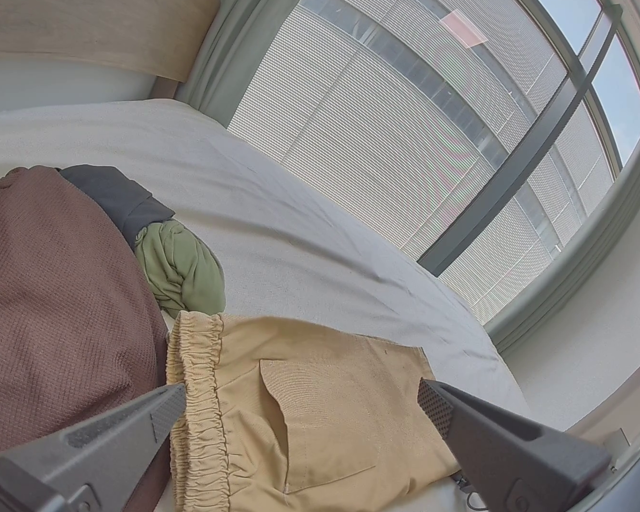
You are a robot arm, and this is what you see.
Depth estimate for the spot at (511, 340), please. [centimetres] 154
Looking at this photo, what's the depth of the spot at (441, 169) (centimetres)? 125
Pick the farther one: the spot at (469, 375) or the spot at (476, 211). spot at (476, 211)
